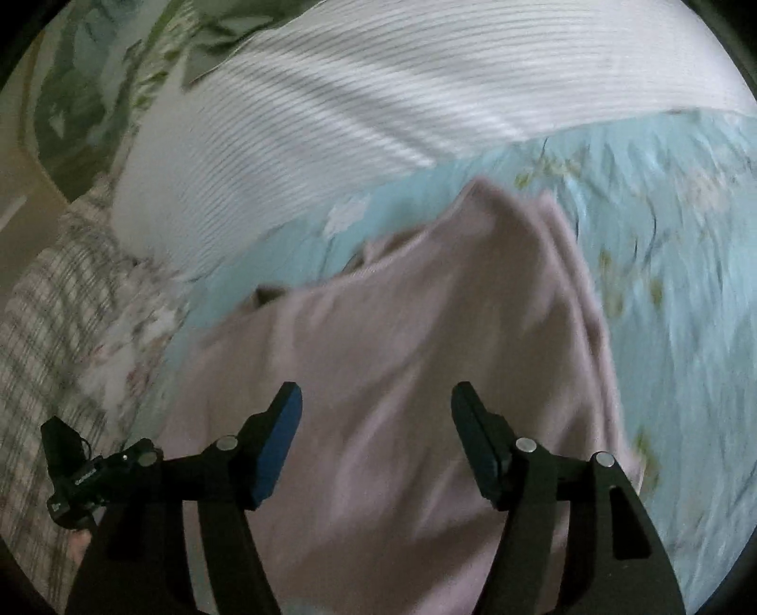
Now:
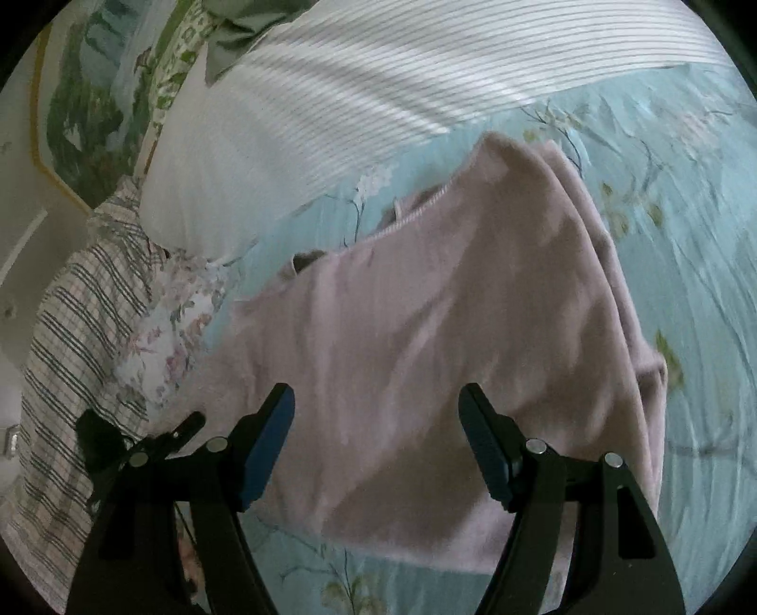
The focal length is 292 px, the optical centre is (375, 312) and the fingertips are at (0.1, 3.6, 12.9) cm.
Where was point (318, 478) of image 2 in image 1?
[273, 531]
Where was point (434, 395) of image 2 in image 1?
[391, 476]
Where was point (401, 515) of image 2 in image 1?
[356, 589]
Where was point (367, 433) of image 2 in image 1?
[322, 497]
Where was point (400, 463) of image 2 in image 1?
[354, 536]
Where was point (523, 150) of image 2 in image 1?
[514, 202]
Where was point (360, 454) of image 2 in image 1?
[314, 517]
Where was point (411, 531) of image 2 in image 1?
[365, 603]
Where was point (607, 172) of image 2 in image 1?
[606, 236]
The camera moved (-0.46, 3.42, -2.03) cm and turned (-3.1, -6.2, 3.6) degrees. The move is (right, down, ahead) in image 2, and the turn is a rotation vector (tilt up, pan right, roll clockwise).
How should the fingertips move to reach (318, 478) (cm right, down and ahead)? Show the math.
Same point in image 1: (273, 531)
Lens distortion: too large to triangulate
Depth ≈ 20.5 cm
Right of the camera ≈ -4.6 cm
Down from the camera ≈ 13.3 cm
Offset = (right, down, depth) − fingertips = (-4.6, 13.3, 20.5) − (0.1, 3.6, 12.9) = (-4.7, 9.7, 7.6) cm
Between the fingers? no
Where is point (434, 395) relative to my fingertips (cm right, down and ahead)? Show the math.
Same point in image 1: (391, 476)
Lens distortion: too large to triangulate
Depth ≈ 17.8 cm
Right of the camera ≈ 3.7 cm
Down from the camera ≈ 5.3 cm
Offset = (right, down, depth) − fingertips = (3.7, 5.3, 17.8) − (0.1, 3.6, 12.9) = (3.6, 1.7, 4.9) cm
Between the fingers? no
